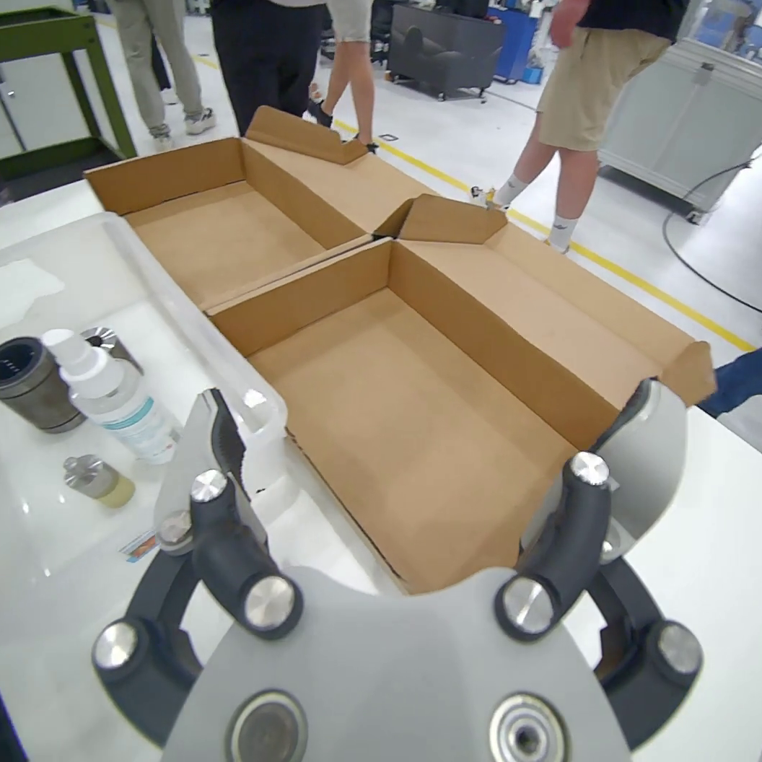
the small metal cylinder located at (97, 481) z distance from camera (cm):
23.4
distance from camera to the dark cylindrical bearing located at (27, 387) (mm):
243
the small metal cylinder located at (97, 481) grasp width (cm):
2.6
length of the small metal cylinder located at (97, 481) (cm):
5.5
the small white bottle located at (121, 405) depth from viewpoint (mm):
219
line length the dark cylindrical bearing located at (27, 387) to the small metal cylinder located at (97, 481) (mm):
95
